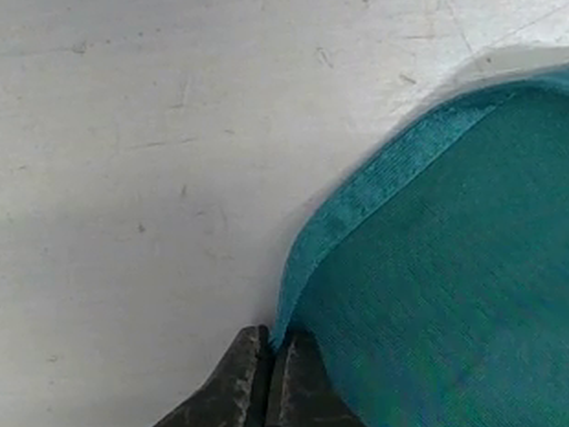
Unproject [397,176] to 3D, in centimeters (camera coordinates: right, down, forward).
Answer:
(2.1, -0.7, 13.4)

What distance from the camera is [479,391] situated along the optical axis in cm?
15.0

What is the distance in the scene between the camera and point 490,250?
0.139 meters

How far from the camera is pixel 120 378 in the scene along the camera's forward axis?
6.00 inches

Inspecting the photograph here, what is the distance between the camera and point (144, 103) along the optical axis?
0.131 meters

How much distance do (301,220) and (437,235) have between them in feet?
0.086

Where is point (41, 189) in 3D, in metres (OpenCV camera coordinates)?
(-0.045, -0.004, 0.137)

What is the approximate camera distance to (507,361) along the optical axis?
148 millimetres

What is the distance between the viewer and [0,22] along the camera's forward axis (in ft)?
0.413

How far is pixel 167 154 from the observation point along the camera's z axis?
0.134 m

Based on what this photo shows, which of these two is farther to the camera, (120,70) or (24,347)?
(24,347)

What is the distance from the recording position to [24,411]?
0.156 meters

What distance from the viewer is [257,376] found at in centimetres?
11.3

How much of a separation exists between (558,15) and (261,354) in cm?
7.7

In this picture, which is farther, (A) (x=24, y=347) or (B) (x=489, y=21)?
(A) (x=24, y=347)

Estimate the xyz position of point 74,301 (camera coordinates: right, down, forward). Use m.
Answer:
(-0.042, 0.018, 0.145)

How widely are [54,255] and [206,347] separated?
36 mm

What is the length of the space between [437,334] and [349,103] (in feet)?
0.168

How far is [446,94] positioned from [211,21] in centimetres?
4.3
